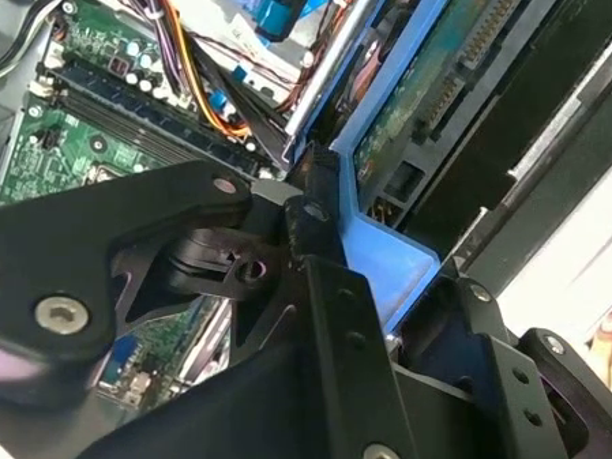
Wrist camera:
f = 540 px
1. distance from camera to the surface at (26,324) in centimeters?
6.6
2. Estimate the distance that separates the surface at (165,275) and the surface at (195,454). [centimeters]
4.8
3. From where this photo was taken, how far away is the surface at (295,82) in centimeters?
28.6
4. is the camera less than 30 centimetres away from the surface at (379,251)
yes
5. How far off is the surface at (165,275) from whoever took this picture in centimeters?
10.7
